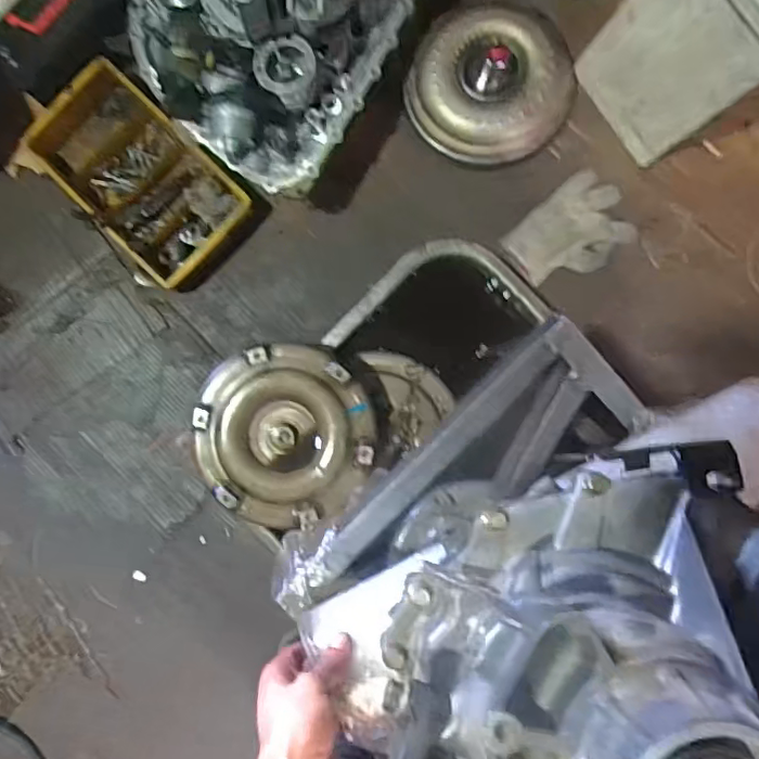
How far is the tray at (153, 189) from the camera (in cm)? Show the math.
Edge pixels: (56, 96), (219, 260)
Actual span ≈ 39.6 cm
Span in the image = √((219 - 56)² + (260 - 96)²) = 231 px
Focal length ≈ 610 px
Distance = focal length × actual span / span in the image = 610 × 39.6 / 231 = 104.6 cm
